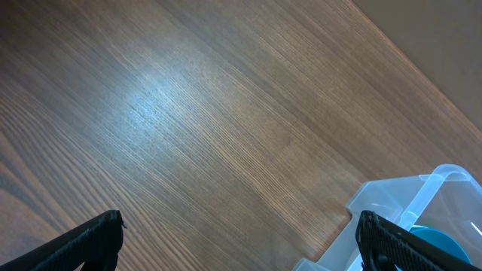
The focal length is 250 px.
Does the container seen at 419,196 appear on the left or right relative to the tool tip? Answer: right
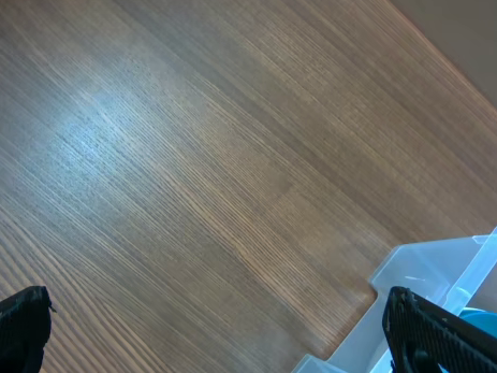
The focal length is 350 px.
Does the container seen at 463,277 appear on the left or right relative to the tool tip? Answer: right
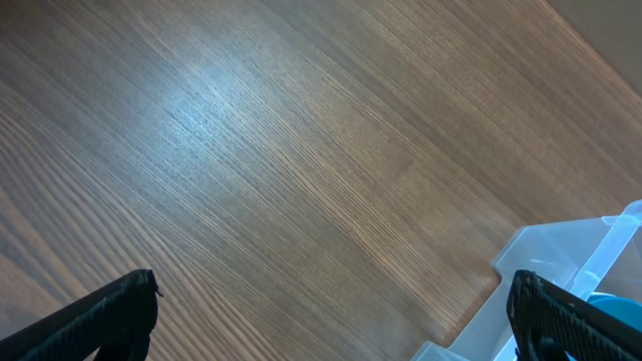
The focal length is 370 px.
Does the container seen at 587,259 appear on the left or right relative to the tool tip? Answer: right
